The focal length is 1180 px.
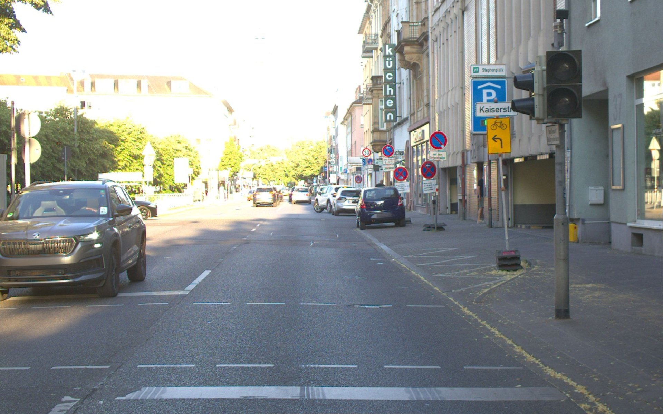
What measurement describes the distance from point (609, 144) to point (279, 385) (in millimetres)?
18559

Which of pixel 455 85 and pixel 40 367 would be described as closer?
pixel 40 367

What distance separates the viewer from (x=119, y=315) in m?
14.1

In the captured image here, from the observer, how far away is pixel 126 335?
12254 mm

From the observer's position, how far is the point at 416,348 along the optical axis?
37.0 feet

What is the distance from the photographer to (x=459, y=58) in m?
49.6

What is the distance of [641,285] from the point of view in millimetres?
16140

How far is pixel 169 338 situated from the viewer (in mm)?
11894

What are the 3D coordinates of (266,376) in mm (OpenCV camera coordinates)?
(-520, 1415, 9706)

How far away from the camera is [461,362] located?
10471mm

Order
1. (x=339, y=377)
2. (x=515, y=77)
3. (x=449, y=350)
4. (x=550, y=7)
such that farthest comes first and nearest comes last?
1. (x=515, y=77)
2. (x=550, y=7)
3. (x=449, y=350)
4. (x=339, y=377)

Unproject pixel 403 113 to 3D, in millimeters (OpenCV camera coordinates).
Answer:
(4518, -5385, 71775)

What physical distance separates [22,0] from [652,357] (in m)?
19.6

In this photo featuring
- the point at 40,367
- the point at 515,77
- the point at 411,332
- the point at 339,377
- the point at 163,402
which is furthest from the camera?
the point at 515,77

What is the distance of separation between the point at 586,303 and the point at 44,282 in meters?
7.28

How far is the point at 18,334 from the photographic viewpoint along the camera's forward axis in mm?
12397

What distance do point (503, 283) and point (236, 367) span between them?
9.05m

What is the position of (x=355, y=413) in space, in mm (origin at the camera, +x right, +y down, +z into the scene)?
(177, 1421, 8037)

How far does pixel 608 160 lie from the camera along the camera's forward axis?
2627cm

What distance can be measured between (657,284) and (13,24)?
17309 mm

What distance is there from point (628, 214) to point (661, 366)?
13.7 meters

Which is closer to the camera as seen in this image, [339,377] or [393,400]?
[393,400]

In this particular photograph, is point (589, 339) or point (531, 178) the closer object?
point (589, 339)
